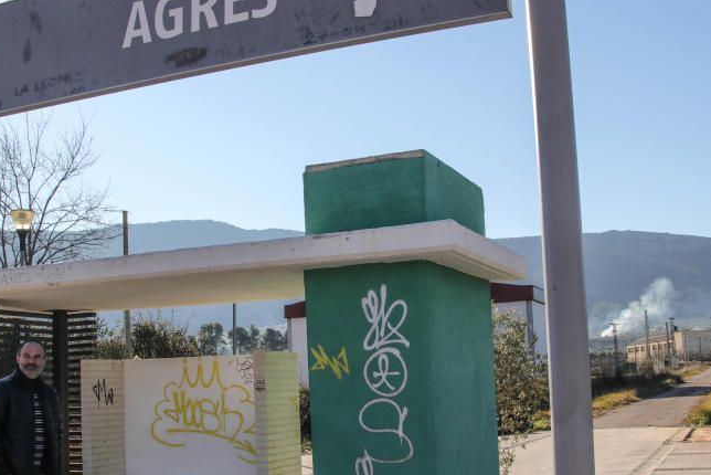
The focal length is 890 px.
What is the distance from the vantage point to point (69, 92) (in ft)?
15.6

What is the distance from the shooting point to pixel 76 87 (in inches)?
186

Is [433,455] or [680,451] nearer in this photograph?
[433,455]

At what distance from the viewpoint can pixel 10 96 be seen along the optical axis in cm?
490

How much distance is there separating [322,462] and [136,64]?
3911mm

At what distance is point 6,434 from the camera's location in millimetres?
6301

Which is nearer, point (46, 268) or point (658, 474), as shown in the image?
point (46, 268)

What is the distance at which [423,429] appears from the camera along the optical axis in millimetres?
6887

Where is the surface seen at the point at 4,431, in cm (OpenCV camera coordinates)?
(-248, 137, 630)

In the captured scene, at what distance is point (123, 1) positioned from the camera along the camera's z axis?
4.70 metres

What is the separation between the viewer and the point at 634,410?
34371 millimetres

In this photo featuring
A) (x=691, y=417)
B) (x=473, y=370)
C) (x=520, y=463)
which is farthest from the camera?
(x=691, y=417)

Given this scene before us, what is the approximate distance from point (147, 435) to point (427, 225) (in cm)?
476

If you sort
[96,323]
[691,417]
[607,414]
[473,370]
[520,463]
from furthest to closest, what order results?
[607,414] > [691,417] > [520,463] > [96,323] > [473,370]

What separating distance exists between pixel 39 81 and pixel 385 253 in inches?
112

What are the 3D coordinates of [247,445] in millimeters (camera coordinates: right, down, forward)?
(-1097, 2125, 9014)

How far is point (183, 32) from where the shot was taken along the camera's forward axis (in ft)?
14.7

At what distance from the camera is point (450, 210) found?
7834 millimetres

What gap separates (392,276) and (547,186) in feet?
12.8

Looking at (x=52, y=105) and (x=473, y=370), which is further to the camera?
(x=473, y=370)

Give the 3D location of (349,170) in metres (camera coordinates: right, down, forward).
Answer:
(-0.05, -0.56, 7.53)

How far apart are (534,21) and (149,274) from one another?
505cm

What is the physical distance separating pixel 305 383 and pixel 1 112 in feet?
87.9
